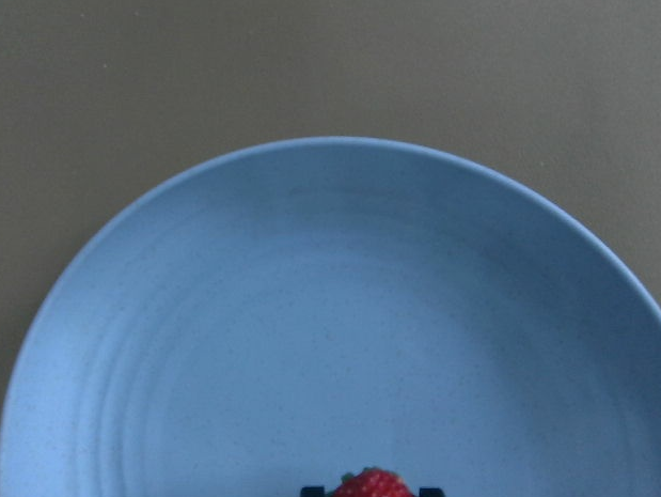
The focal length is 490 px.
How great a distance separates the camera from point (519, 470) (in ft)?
0.55

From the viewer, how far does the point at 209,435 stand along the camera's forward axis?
0.18 metres

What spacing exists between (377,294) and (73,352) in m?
0.11

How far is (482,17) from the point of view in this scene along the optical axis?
0.570 ft

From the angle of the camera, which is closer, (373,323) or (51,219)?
(373,323)

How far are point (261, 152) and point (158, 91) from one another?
6.5 cm

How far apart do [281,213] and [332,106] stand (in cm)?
4.5

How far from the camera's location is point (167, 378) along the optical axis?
184 millimetres

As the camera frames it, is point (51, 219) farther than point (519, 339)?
Yes

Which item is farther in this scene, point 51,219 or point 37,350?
point 51,219

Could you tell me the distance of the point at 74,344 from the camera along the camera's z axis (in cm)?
17.2

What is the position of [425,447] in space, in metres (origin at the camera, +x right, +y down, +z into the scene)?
(0.033, 0.069, 0.173)

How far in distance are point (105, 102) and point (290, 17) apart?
80mm

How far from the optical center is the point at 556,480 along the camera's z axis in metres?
0.16

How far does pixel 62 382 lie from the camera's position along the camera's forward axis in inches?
6.77

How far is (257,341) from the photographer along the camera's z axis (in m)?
0.18

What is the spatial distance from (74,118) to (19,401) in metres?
0.11

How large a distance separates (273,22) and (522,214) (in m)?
0.11

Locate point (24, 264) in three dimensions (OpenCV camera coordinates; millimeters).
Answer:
(-124, 6, 199)

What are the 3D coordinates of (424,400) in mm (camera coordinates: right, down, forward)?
(33, 53, 173)

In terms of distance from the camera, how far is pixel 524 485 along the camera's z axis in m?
0.17
